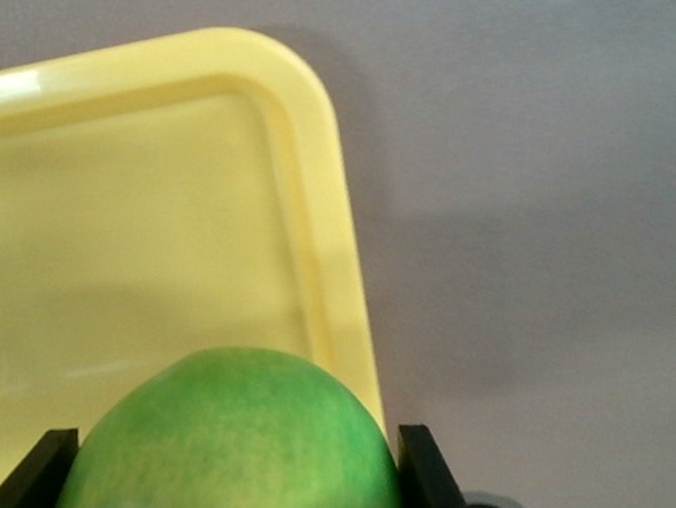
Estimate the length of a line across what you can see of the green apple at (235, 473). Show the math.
True span ≈ 6.4 cm
Edges: (70, 473), (395, 473)
Span in pixels = 395 - 70 = 325 px
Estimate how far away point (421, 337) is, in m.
0.25
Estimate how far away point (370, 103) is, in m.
0.22
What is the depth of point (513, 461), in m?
0.27
